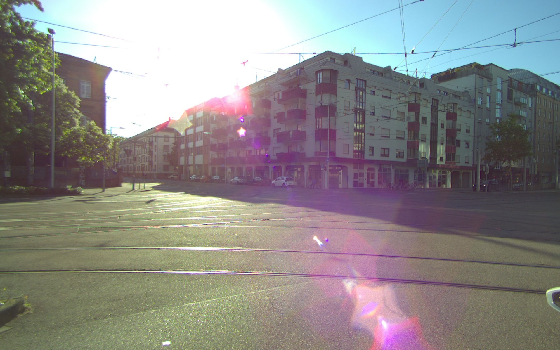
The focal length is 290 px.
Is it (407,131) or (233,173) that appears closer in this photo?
(407,131)

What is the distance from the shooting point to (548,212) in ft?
42.3

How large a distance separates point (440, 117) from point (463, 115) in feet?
26.2

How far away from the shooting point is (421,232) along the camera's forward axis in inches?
309

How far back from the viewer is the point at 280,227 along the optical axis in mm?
8336

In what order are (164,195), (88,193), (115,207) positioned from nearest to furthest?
(115,207) → (164,195) → (88,193)

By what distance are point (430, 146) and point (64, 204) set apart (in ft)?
168

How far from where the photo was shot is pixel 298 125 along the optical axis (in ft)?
127

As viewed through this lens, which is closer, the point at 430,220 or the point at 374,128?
the point at 430,220

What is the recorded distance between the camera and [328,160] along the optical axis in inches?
1454

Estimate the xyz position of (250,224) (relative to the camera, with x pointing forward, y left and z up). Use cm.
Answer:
(840, 86, -139)

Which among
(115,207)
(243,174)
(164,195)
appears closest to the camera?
(115,207)

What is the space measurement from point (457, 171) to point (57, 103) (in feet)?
196

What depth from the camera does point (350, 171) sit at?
128 feet

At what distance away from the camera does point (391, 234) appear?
754 cm

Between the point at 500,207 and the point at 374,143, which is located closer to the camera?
the point at 500,207

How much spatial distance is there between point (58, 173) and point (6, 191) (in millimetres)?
8618

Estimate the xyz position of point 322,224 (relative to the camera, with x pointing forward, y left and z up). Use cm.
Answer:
(884, -131, -145)

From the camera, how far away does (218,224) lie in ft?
28.3

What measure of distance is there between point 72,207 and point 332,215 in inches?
401

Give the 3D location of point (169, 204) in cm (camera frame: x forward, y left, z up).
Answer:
(1316, 505, -129)

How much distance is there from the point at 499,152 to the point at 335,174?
21379mm

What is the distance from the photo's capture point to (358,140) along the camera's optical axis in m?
40.8
